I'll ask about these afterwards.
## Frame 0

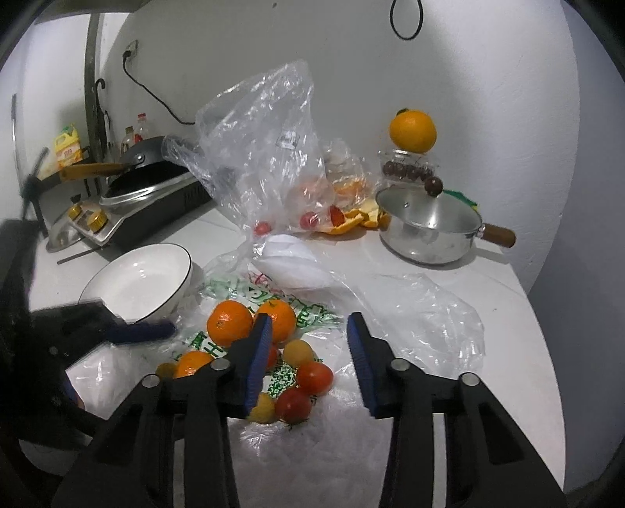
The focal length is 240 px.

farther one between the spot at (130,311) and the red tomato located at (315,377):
the spot at (130,311)
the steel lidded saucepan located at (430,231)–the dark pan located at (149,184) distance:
496 mm
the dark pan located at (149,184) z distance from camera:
387 mm
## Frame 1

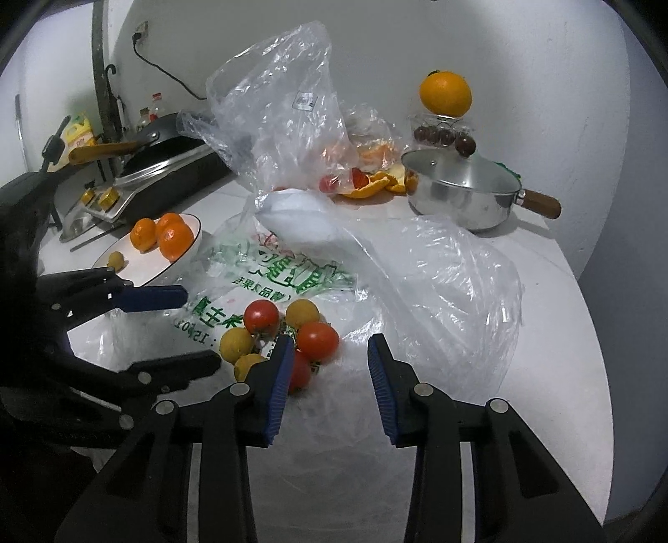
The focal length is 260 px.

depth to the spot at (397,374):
88 mm
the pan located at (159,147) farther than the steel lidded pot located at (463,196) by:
175 mm
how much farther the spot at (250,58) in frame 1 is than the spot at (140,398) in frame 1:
164 mm
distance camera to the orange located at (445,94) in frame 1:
321 mm
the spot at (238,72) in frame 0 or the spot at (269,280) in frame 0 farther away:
the spot at (238,72) in frame 0
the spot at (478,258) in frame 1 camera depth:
128 mm
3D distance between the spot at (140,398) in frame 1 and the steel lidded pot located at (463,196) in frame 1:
320 mm
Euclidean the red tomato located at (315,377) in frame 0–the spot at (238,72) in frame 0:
730 mm
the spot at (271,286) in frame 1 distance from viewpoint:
236 mm
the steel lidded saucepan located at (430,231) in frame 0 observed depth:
270 mm
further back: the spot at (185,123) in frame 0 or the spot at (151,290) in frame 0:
the spot at (185,123) in frame 0
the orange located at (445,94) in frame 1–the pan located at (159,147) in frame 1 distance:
578 mm
